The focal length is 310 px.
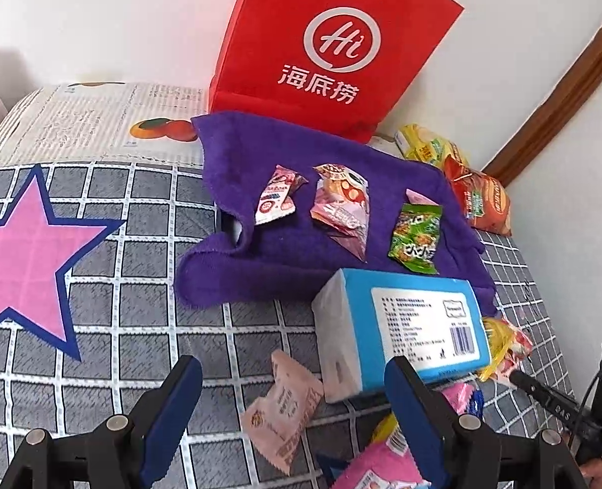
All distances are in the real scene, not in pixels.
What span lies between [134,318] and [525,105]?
32.47 inches

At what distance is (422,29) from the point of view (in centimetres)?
27.0

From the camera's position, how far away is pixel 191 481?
14.1 centimetres

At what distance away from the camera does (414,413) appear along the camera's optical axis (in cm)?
7.8

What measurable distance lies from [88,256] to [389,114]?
52.4 centimetres

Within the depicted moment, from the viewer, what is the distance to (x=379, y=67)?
314 mm

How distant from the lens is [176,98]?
14.41 inches

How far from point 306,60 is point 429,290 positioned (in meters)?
0.270

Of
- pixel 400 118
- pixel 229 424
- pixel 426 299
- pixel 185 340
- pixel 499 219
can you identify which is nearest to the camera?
pixel 229 424

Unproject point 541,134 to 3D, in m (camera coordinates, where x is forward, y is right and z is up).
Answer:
(0.550, 0.585, 0.291)

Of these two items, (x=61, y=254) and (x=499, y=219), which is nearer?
(x=61, y=254)

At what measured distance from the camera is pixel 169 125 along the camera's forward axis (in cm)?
32.7

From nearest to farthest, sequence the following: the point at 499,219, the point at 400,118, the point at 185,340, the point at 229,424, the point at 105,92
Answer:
the point at 229,424
the point at 185,340
the point at 105,92
the point at 499,219
the point at 400,118

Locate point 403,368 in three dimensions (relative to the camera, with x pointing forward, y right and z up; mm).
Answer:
(94, 35, -42)

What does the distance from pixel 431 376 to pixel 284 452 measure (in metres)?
0.118

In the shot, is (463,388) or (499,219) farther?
(499,219)

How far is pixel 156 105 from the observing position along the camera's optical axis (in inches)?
13.53

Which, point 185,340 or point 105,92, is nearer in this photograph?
point 185,340

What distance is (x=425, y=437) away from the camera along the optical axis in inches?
2.67

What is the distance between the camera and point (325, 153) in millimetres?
369

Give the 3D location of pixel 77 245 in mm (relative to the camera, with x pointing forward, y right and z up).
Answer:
(200, -179, 5)

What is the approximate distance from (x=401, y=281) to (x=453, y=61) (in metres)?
0.459

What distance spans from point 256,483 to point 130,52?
50.4 centimetres
